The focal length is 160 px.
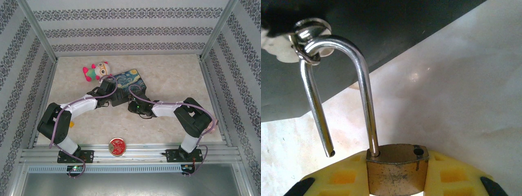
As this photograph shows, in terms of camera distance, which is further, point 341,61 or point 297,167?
point 297,167

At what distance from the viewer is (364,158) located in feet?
0.26

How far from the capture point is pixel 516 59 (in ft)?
0.23

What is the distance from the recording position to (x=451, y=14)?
7.8 centimetres

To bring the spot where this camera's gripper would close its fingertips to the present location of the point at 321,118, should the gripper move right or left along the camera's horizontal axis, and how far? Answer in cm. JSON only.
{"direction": "left", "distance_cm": 3.1}

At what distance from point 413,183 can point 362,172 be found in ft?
0.08

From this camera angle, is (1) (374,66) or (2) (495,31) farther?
(1) (374,66)

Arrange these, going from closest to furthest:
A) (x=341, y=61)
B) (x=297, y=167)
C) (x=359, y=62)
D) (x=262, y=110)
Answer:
(x=359, y=62), (x=341, y=61), (x=262, y=110), (x=297, y=167)

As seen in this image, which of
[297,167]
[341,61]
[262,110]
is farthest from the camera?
[297,167]

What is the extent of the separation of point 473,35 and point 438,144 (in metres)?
0.06

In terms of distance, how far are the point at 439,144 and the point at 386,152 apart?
0.101 feet

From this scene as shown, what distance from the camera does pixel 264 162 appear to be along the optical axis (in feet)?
0.67

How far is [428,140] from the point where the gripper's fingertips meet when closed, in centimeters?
2.4

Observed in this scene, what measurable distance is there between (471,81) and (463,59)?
0.01 meters

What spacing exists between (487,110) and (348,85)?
9.2cm

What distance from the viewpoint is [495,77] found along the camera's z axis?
0.248ft

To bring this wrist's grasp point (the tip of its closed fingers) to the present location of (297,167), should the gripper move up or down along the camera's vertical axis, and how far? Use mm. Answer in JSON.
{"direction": "down", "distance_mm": 35}

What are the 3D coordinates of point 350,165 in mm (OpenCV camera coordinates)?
(-19, 30, 74)

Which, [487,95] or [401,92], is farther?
[401,92]

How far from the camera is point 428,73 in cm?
9.2

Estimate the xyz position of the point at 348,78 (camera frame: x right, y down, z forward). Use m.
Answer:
(-0.030, -0.014, 0.110)

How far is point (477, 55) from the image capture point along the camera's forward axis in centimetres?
7.9

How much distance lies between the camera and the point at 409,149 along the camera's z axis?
8.5 centimetres

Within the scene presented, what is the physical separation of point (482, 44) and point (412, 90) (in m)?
0.04

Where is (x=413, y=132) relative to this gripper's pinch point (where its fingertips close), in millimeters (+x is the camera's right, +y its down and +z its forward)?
(13, -16, 5)

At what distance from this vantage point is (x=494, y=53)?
0.07m

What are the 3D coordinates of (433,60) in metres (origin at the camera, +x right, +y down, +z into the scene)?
(0.024, -0.022, 0.090)
